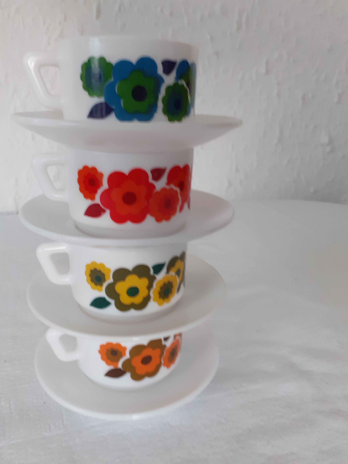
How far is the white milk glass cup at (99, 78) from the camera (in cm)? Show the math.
Opposite edges: (28, 77), (195, 80)
Physical size ~ 10.1 cm
Size in pixels = sqrt((195 - 28)**2 + (80 - 77)**2) = 167 px
Focal length ~ 360 px
Depth = focal length * physical size / size in pixels = 360 * 10.1 / 167 = 21.8 cm
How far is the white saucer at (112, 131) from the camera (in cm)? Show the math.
Opposite edges: (11, 117), (241, 123)
Physical size ~ 14.6 cm
Size in pixels = sqrt((241 - 11)**2 + (123 - 117)**2) = 230 px
Depth = focal length * physical size / size in pixels = 360 * 14.6 / 230 = 22.9 cm
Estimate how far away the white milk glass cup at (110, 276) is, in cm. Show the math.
Opposite edges: (41, 265), (185, 266)
Physical size ~ 10.4 cm
Size in pixels = sqrt((185 - 41)**2 + (266 - 265)**2) = 144 px
Depth = focal length * physical size / size in pixels = 360 * 10.4 / 144 = 26.0 cm
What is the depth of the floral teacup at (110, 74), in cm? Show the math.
Opposite edges: (28, 77), (195, 79)
Physical size ~ 10.2 cm
Size in pixels = sqrt((195 - 28)**2 + (79 - 77)**2) = 167 px
Depth = focal length * physical size / size in pixels = 360 * 10.2 / 167 = 22.0 cm
